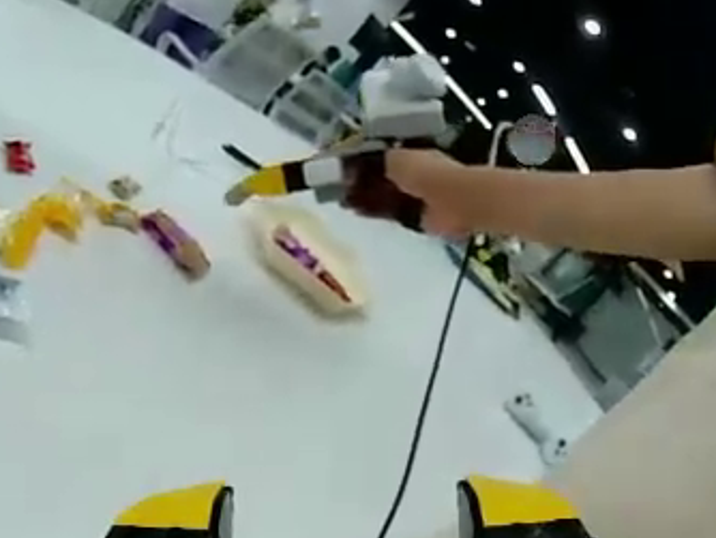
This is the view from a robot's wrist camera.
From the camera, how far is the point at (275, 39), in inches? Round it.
70 in
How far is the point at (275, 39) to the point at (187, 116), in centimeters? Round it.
126 cm
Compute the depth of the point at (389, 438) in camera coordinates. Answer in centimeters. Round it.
44 cm
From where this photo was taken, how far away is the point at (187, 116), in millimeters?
759 mm
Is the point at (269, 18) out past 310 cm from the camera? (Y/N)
N
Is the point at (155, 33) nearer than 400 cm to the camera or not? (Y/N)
Y
